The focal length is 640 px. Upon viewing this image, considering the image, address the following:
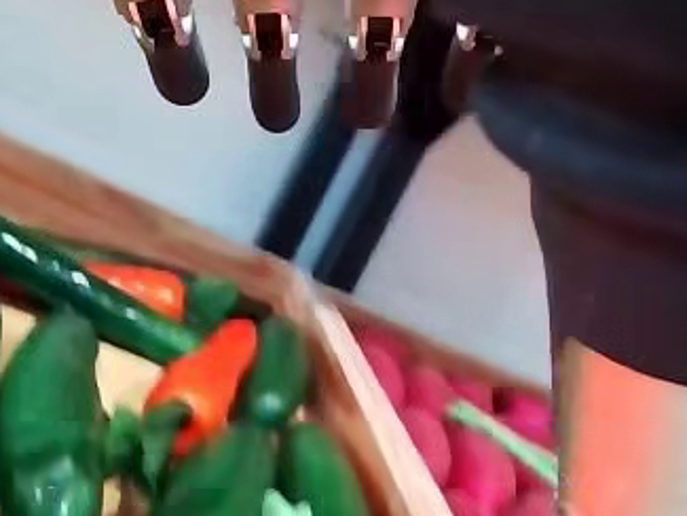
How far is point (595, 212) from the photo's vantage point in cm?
6.9

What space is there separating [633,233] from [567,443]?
0.043 metres

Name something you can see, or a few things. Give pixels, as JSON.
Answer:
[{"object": "dark green cucumbers", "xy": [43, 426]}]

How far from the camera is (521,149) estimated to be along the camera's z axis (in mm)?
69

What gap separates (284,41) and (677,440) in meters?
0.137

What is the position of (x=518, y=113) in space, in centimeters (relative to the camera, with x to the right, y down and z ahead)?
(1.8, -1.5, 6.7)

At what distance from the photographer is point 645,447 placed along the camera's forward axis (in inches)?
3.39

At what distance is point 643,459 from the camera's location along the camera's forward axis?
88 mm

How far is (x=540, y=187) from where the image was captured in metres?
0.076

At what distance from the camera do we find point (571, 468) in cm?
9.9

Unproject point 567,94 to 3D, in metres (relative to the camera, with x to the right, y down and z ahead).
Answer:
(0.022, -0.016, 0.062)

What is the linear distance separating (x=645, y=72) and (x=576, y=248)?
0.025 meters

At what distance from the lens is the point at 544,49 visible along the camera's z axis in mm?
60

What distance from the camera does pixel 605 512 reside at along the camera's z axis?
0.097m
